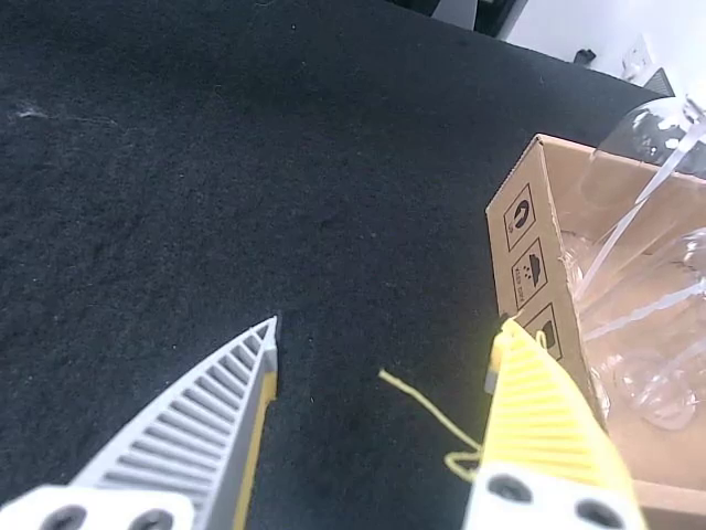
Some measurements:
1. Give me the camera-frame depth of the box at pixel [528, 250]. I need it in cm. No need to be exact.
21 centimeters
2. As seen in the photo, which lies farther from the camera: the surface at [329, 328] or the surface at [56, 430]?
The surface at [329, 328]
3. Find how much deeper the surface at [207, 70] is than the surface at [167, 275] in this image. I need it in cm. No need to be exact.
9 centimeters
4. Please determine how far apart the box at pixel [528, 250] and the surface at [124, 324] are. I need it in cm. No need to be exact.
17 centimeters
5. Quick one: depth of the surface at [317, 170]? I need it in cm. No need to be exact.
26 centimeters
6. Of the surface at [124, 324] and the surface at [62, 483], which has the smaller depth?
The surface at [62, 483]
